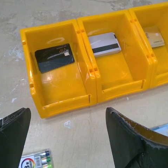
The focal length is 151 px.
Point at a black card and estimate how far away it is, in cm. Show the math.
Position in the image: (55, 57)
Edge pixels: (37, 62), (71, 51)
Size in pixels = √((71 - 37)² + (62 - 51)²) = 36 px
Actual size ≈ 8.7 cm
Depth = focal length · actual size / size in pixels = 151 · 8.7 / 36 = 36.5 cm
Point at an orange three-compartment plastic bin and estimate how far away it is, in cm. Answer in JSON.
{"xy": [120, 89], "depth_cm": 31.4}
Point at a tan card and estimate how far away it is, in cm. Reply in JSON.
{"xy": [155, 39], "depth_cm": 39.1}
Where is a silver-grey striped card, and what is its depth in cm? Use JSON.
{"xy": [104, 44], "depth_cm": 37.1}
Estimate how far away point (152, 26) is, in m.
0.398
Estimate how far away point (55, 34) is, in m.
0.330
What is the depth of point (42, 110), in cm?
29.1
